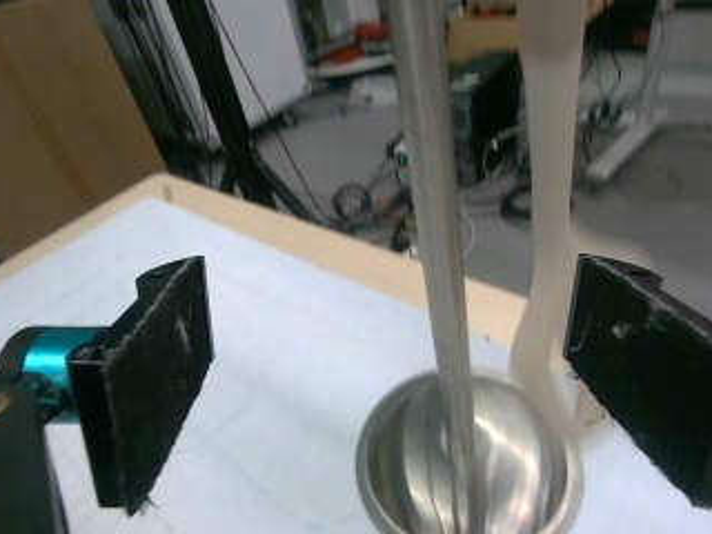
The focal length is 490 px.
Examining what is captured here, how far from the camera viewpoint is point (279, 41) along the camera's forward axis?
2.363m

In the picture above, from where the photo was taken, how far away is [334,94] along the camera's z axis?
2.815 meters

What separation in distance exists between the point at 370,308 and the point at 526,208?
1279 millimetres

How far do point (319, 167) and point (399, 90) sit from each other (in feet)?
6.572

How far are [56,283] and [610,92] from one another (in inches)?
87.12

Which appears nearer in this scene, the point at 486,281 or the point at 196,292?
the point at 196,292

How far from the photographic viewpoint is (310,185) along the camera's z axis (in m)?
2.029

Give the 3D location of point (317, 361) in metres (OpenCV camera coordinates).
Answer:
(-0.034, 0.082, 0.422)

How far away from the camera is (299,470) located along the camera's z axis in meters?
0.345

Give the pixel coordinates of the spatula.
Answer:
(548, 210)

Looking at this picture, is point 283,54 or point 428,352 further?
point 283,54

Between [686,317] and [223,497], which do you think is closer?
[686,317]

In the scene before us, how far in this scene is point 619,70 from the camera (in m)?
2.255

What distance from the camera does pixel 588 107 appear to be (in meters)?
1.985

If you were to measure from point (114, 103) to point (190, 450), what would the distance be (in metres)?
1.879

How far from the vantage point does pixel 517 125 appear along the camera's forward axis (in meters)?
1.819

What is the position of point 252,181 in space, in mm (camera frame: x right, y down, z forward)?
(-352, -291, 1633)

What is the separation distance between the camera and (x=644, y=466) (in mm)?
305
